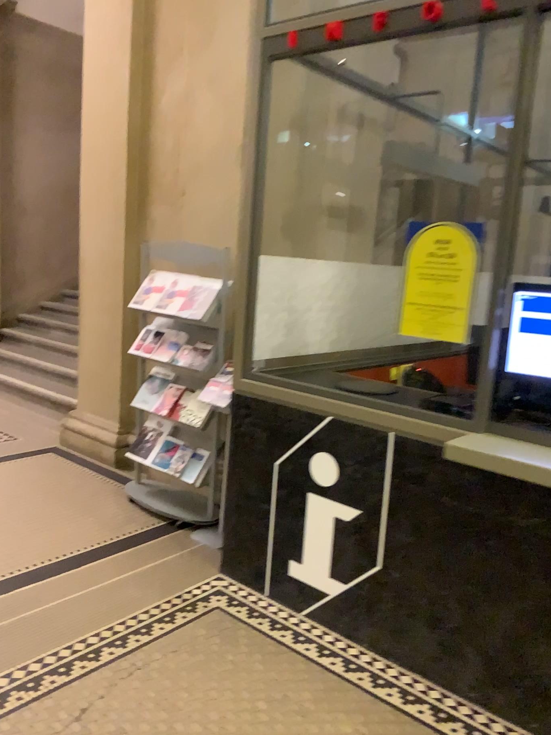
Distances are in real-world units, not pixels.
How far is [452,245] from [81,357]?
326cm

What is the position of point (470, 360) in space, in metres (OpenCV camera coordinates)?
(0.69, -0.03, 2.28)

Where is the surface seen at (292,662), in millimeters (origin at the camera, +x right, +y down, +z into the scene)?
(65, 1133, 2471)

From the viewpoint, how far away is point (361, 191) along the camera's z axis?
3809mm

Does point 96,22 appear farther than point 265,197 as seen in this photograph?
Yes

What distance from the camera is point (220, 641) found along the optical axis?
8.51 feet

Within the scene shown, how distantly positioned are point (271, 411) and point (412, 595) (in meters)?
0.97

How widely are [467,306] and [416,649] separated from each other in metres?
1.33

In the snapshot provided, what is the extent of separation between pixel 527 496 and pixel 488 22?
1611mm

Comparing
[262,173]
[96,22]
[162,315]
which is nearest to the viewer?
[262,173]

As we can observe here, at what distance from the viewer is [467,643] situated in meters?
2.34

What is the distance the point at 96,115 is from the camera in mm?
4533

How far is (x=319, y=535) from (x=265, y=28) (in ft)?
7.05

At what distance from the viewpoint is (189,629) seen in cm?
266

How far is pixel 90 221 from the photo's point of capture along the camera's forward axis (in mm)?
4604

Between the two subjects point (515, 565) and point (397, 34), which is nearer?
point (515, 565)

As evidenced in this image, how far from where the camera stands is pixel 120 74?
4358 mm

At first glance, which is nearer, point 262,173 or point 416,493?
point 416,493

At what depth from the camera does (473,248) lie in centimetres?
228

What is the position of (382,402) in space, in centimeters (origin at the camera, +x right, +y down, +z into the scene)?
(43, 14, 259)

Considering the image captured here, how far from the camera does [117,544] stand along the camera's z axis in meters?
3.36

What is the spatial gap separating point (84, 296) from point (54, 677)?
2.90m

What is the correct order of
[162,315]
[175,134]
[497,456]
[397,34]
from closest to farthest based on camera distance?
1. [497,456]
2. [397,34]
3. [162,315]
4. [175,134]
